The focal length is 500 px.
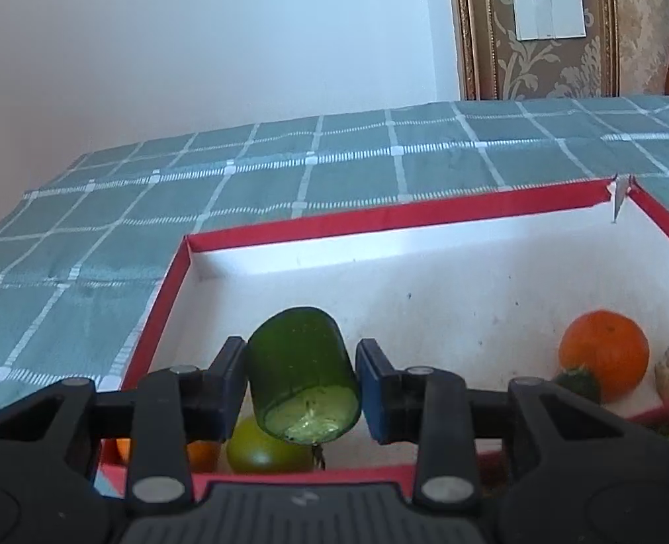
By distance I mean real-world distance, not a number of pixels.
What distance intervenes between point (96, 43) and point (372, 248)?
69.4cm

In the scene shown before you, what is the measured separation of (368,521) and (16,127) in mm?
946

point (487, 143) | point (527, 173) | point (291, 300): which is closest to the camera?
point (291, 300)

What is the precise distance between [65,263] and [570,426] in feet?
1.323

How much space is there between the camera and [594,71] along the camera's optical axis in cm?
85.6

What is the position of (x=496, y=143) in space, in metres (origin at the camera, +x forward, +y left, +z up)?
(0.481, -0.169, 0.130)

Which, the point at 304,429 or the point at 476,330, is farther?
the point at 476,330

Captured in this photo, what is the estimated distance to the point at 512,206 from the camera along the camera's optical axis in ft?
1.042

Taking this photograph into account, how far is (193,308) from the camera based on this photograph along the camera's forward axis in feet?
0.984

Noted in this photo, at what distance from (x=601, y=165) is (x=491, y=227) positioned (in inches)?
7.49

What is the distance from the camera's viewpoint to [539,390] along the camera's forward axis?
93 millimetres

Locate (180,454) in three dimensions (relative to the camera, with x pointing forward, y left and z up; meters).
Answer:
(0.071, 0.024, -0.029)

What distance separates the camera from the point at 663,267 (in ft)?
0.877

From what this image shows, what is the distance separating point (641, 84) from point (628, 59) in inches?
3.13

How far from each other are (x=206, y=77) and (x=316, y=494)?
846 millimetres

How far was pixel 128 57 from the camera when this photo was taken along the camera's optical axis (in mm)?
741

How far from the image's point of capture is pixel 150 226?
422 mm

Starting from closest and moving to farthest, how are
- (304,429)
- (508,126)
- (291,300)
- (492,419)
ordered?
(492,419) < (304,429) < (291,300) < (508,126)

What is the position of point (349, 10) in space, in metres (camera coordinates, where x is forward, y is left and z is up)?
(0.787, -0.031, 0.459)

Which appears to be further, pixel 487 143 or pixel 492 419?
pixel 487 143

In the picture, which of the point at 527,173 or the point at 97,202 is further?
the point at 97,202

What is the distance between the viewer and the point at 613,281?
272mm

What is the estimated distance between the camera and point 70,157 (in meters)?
0.797
